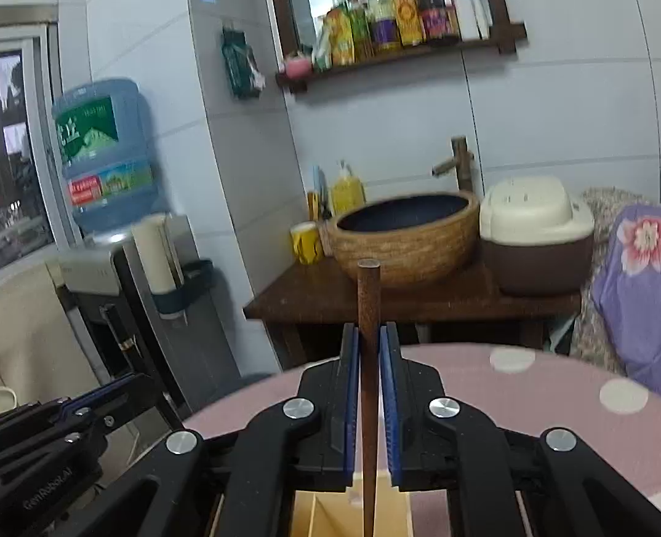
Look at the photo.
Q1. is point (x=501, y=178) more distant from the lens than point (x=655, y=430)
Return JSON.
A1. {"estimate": true}

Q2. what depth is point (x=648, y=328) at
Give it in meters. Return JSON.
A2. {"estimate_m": 0.513}

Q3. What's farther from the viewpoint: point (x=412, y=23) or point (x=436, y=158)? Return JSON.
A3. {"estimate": "point (x=436, y=158)"}

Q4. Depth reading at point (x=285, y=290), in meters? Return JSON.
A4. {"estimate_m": 1.011}

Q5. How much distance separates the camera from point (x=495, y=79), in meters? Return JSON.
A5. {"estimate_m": 0.905}

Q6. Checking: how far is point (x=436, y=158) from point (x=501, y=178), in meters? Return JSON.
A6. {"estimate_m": 0.208}

